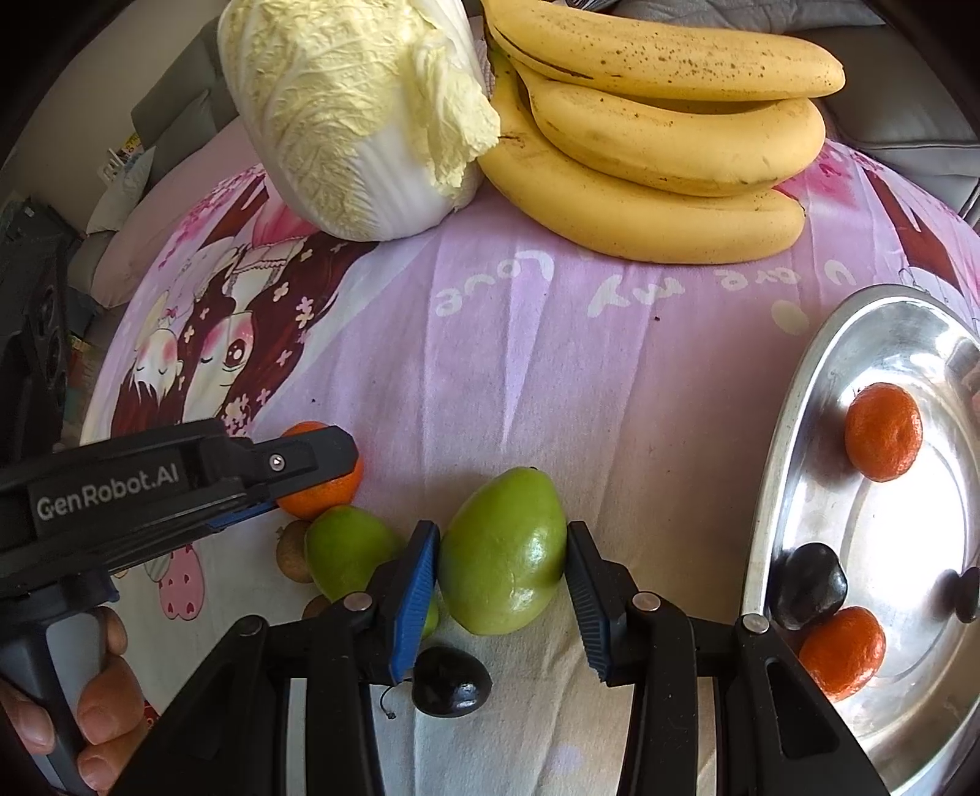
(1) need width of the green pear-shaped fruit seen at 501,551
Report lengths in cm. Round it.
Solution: 4
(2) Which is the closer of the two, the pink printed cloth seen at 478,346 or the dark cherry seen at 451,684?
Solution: dark cherry
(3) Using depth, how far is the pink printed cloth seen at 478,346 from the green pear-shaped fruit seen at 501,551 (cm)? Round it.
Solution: 8
